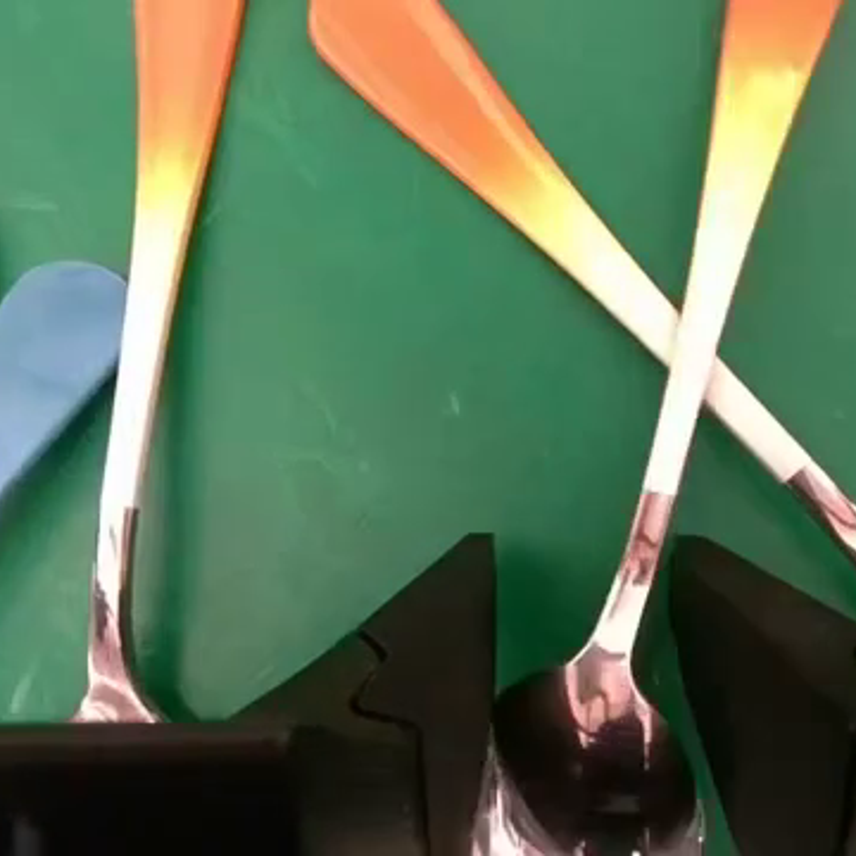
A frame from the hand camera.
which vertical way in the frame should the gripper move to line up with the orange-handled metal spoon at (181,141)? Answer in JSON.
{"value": "up"}
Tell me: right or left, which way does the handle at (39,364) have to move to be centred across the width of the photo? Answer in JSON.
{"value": "right"}
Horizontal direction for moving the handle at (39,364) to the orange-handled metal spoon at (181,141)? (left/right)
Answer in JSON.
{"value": "right"}
